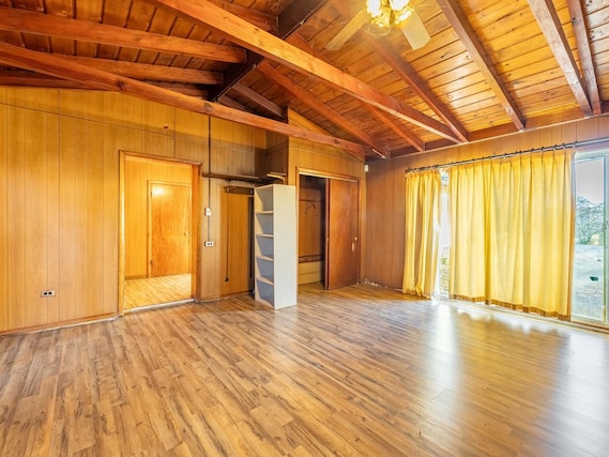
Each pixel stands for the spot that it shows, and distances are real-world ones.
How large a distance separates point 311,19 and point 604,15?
8.30ft

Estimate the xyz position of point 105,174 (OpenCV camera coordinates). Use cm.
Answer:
(-272, -73, 373)

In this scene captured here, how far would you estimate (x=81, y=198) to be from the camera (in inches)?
141

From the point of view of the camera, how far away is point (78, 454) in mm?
1579

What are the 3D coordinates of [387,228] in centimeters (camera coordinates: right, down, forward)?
(172, 0, 553)

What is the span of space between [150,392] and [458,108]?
482 cm

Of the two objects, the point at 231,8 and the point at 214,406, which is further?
the point at 231,8

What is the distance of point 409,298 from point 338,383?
3.00m

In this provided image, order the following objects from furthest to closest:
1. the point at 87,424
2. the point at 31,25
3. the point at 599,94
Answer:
the point at 599,94
the point at 31,25
the point at 87,424

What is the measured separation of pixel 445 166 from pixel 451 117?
2.99 ft

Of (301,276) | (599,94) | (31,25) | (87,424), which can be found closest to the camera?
(87,424)

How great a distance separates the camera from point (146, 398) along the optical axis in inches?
81.7

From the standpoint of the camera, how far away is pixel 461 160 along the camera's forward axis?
444 cm

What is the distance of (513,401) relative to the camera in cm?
203

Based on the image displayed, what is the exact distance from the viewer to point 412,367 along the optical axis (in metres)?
2.52

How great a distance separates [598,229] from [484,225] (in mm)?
1235

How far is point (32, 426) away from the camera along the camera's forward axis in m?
1.79

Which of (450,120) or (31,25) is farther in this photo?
(450,120)

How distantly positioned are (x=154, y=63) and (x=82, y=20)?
3.47 ft

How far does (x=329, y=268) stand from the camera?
5.40 meters

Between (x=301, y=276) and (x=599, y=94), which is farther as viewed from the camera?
(x=301, y=276)

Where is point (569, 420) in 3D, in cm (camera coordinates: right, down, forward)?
(183, 132, 184)

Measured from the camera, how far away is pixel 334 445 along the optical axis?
1.64 m
